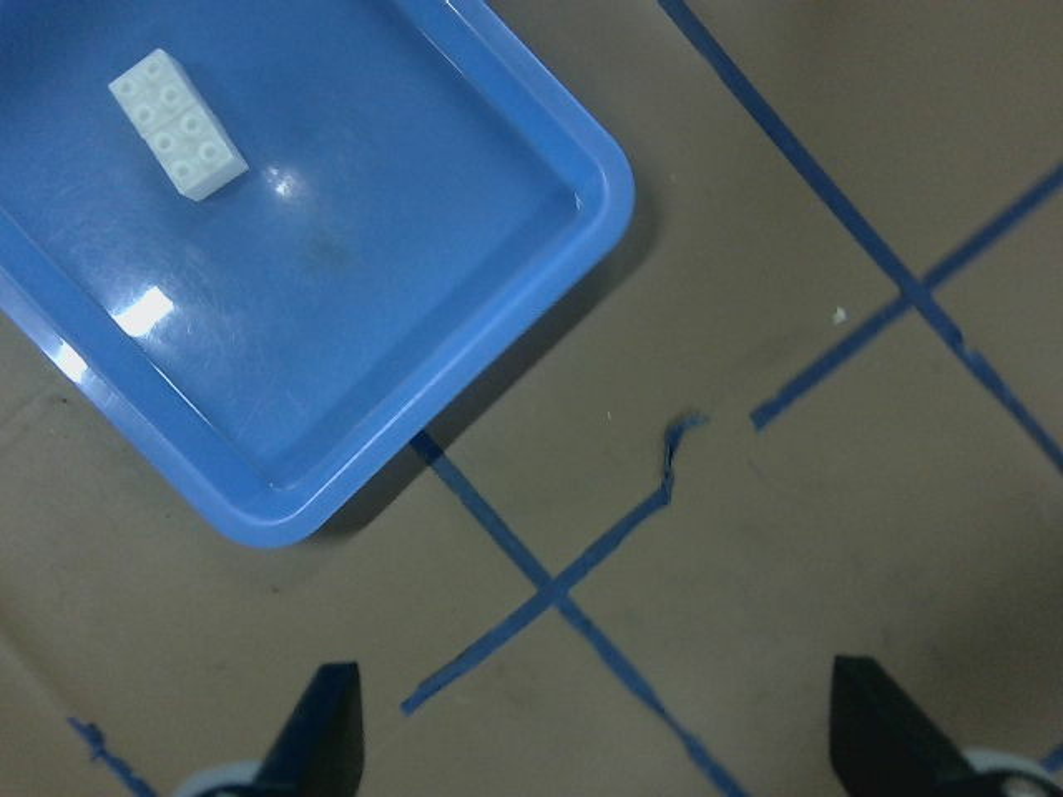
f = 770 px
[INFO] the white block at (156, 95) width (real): 0.034 metres
